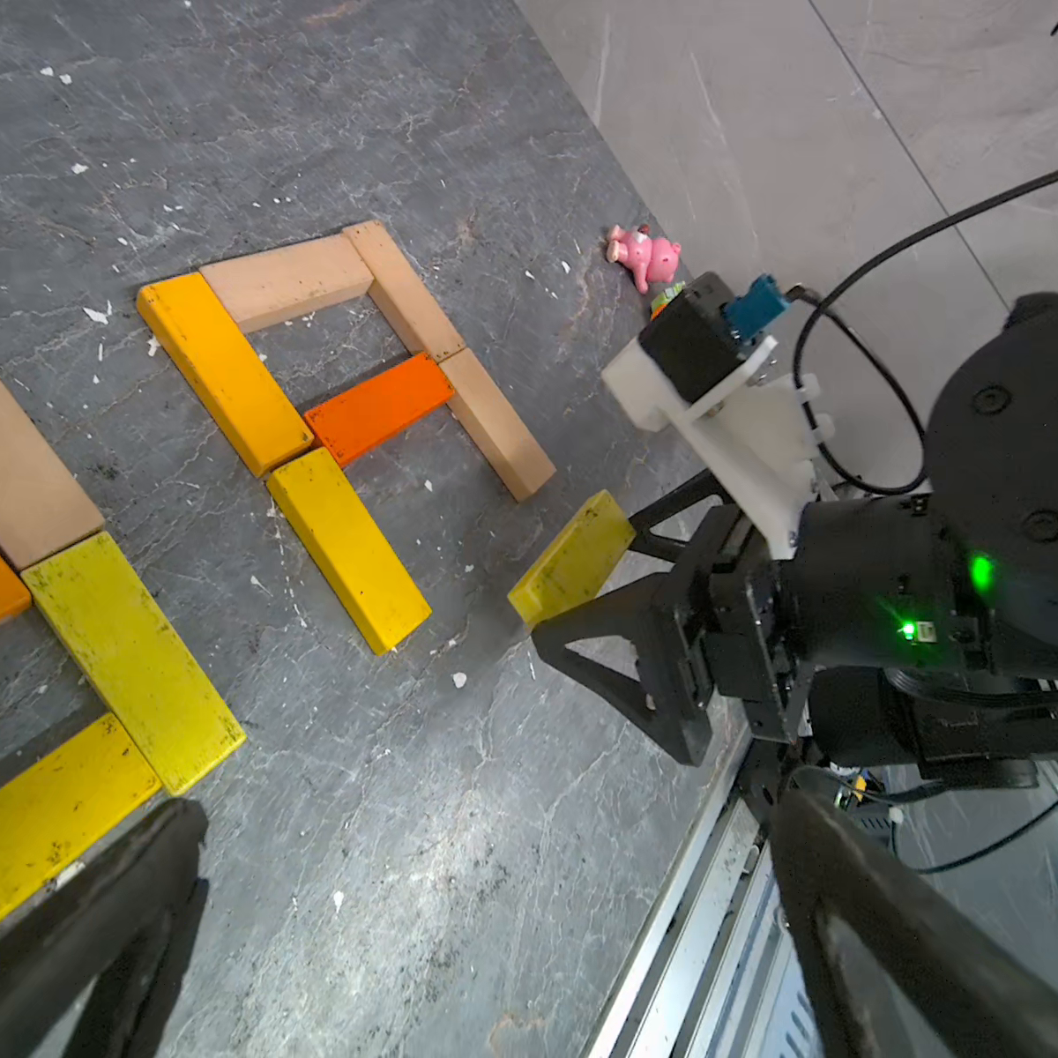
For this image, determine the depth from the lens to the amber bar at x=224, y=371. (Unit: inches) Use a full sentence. The z-distance from the camera to the amber bar at x=224, y=371 is 10.4 inches.
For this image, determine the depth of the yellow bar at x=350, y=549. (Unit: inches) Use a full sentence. The z-distance from the camera to the yellow bar at x=350, y=549 is 10.5 inches.
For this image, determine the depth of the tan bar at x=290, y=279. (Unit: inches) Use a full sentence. The z-distance from the camera to the tan bar at x=290, y=279 is 11.9 inches.
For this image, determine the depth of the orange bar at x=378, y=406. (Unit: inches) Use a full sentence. The z-distance from the camera to the orange bar at x=378, y=406 is 12.0 inches.
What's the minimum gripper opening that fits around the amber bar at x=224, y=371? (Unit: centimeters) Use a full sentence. Width-wise, the amber bar at x=224, y=371 comes in at 3.2 centimeters.
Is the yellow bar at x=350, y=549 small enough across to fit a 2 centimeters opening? Nope.
